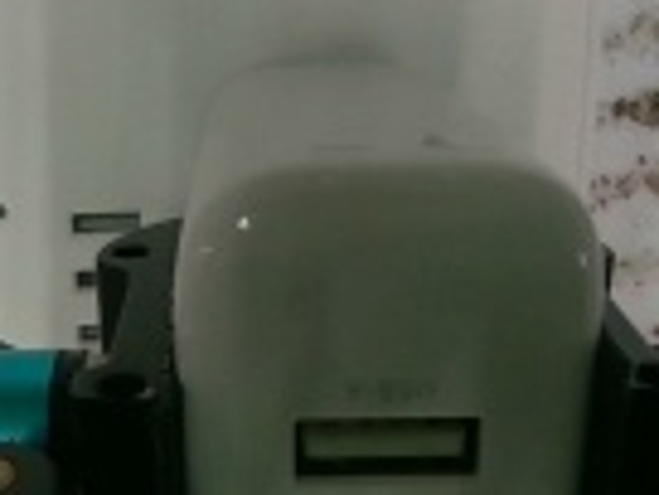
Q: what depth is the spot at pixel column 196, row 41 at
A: Roughly 4.5 in from the viewpoint.
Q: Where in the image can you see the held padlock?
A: I can't tell, because I don't see any held padlock.
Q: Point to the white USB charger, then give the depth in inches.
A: column 375, row 458, 3.2 in
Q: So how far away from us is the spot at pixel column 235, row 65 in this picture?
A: Roughly 4.5 in from the viewpoint.
